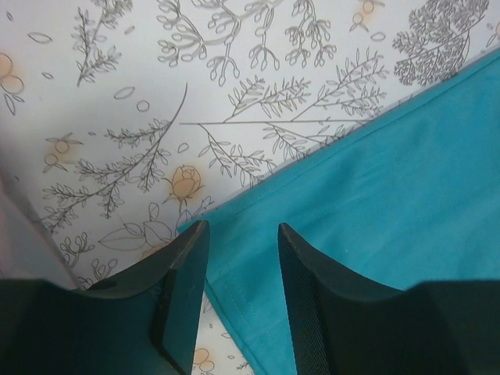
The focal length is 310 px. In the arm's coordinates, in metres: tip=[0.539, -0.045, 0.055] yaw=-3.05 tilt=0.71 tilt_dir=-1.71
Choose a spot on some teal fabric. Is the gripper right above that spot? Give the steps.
Teal fabric: at (398, 201)
Going straight down, the gripper lands at: (229, 209)
Error right in the image ~ 0.115 m
Error up in the image ~ 0.002 m
Image right, in the arm's axes = (cos(yaw), sin(yaw)) = (cos(-3.05), sin(-3.05)) = (-0.996, -0.091)
Image up, in the arm's axes = (-sin(yaw), cos(yaw)) = (0.091, -0.996)
Move = error right * image right + error up * image up = 0.115 * (-0.996, -0.091) + 0.002 * (0.091, -0.996) = (-0.114, -0.012) m
Target = tip + move = (0.539, -0.045) + (-0.114, -0.012) = (0.425, -0.057) m
Length of the move = sqrt((-0.114)**2 + (-0.012)**2) = 0.115 m
Lined up (within 0.02 m)? 0.115 >= 0.02, so no
